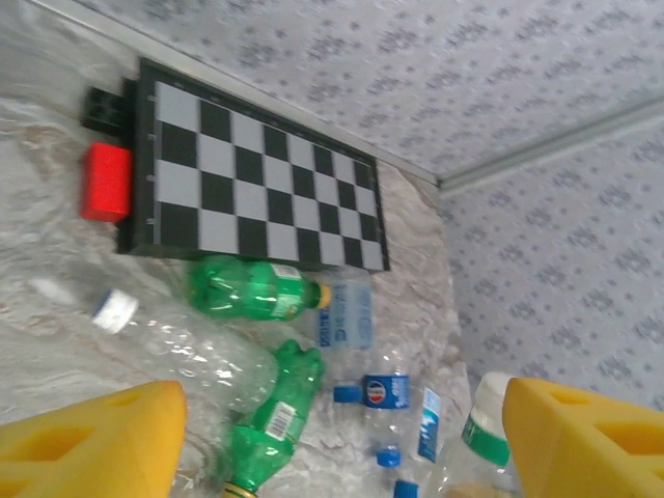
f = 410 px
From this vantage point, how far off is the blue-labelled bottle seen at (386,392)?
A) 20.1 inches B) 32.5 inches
A) 20.1 inches

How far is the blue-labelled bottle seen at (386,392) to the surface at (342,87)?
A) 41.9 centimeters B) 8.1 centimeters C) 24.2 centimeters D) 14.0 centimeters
A) 41.9 centimeters

